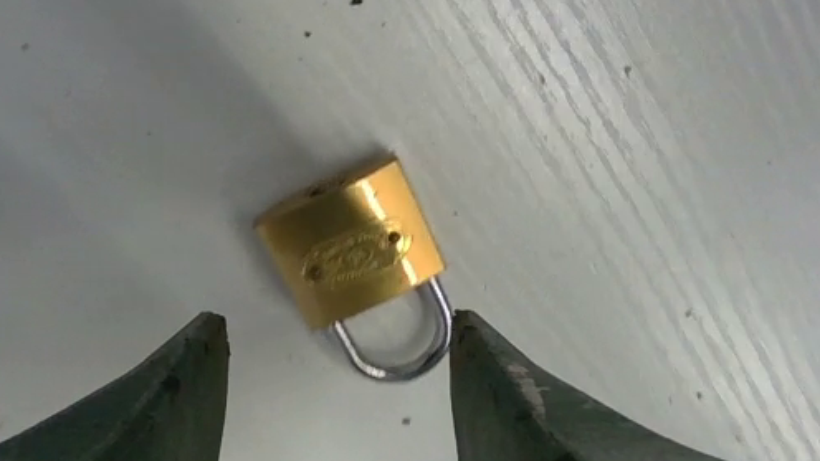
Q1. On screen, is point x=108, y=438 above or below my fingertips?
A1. below

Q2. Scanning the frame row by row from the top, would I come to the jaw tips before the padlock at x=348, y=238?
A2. no

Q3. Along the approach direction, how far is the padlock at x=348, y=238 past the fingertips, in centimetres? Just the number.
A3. 2.5

